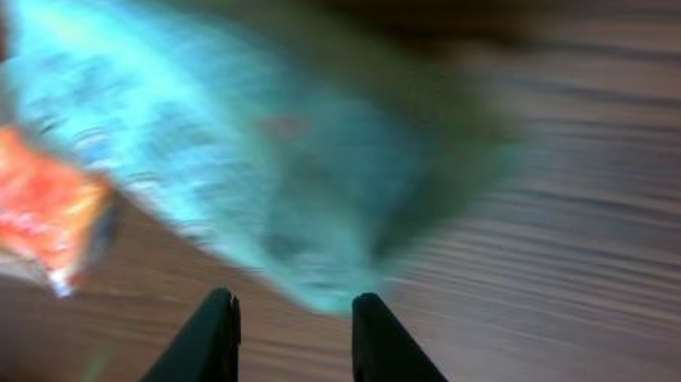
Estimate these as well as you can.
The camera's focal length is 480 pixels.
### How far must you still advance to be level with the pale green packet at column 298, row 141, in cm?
Estimated 2.6 cm.

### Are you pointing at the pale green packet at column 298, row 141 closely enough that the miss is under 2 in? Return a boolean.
true

